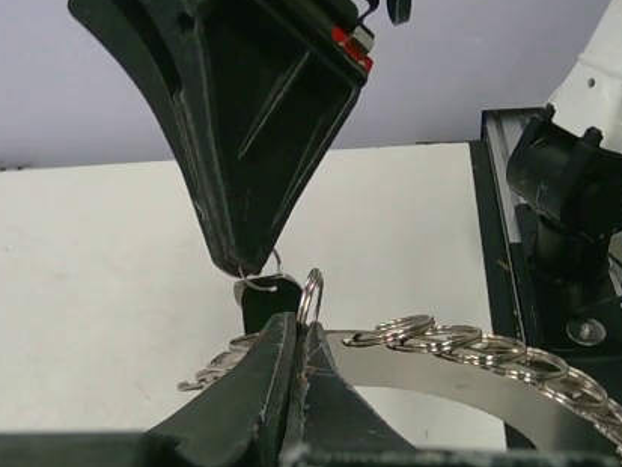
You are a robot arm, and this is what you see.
1. Could you figure out which of the spot at pixel <451, 309> and the spot at pixel <5, 289> is farther away?
[A] the spot at pixel <5, 289>
[B] the spot at pixel <451, 309>
A
2. So which is further, the spot at pixel <324, 201> or the spot at pixel <542, 404>?
[A] the spot at pixel <542, 404>
[B] the spot at pixel <324, 201>
B
3. Measure the spot at pixel <324, 201> to the spot at pixel <5, 289>, straight line.
[A] 52 centimetres
[B] 36 centimetres
B
4. Which is farther away in this picture, the spot at pixel <523, 36> or the spot at pixel <264, 89>?
[A] the spot at pixel <523, 36>
[B] the spot at pixel <264, 89>
A
5. Tell me how far into the scene the spot at pixel <466, 442> sits, measured from the camera.
[A] 69 centimetres
[B] 26 centimetres
[C] 42 centimetres
C
6. Estimate, in the real 3D scene, the distance from the spot at pixel <466, 442> to the spot at pixel <451, 309>.
[A] 4 centimetres
[B] 8 centimetres
[C] 14 centimetres
C
7. how far away is the spot at pixel <523, 36> from the spot at pixel <542, 404>
[A] 132 centimetres
[B] 65 centimetres
B
